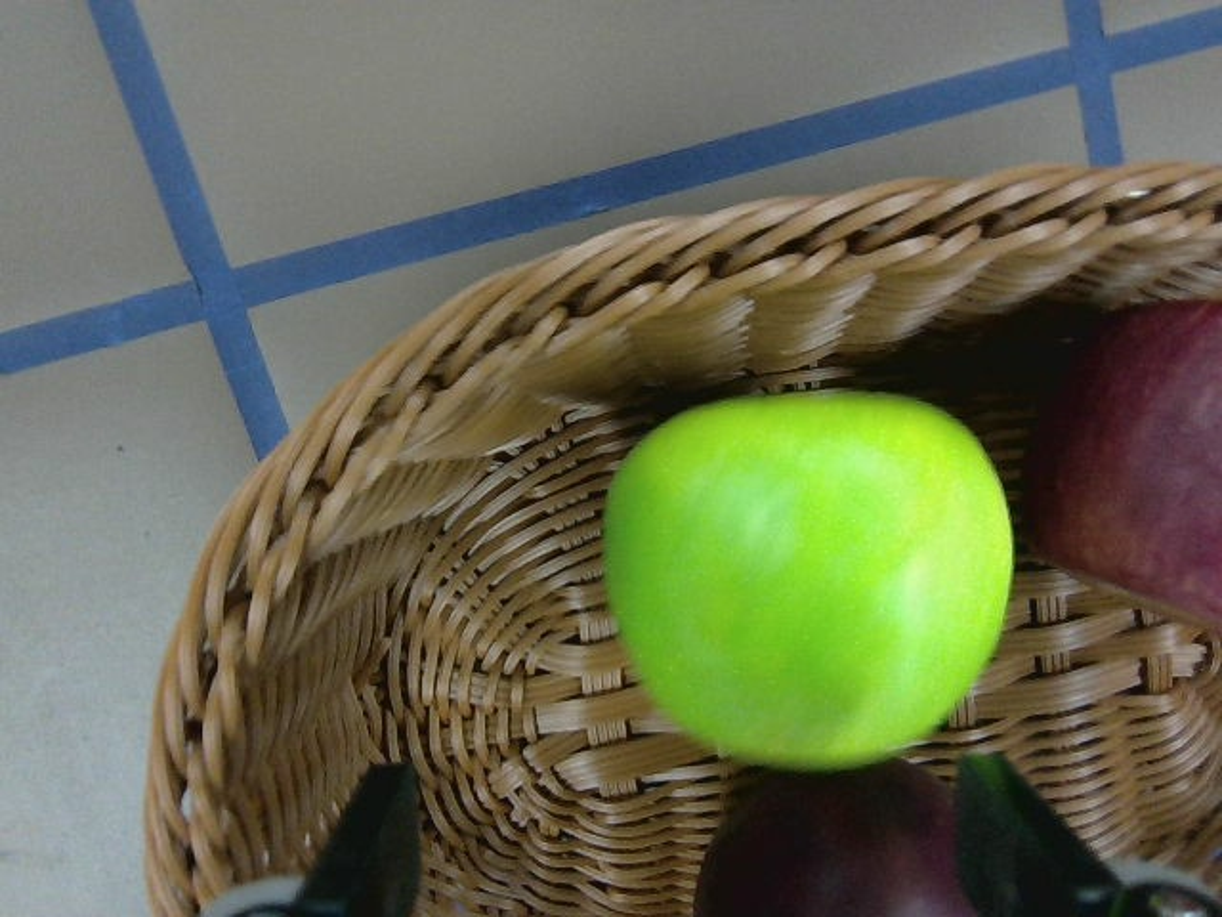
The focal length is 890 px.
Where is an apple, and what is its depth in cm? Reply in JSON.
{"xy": [808, 553], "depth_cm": 17.2}
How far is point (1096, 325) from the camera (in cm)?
21.0
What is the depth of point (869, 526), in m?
0.17
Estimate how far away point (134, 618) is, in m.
0.23
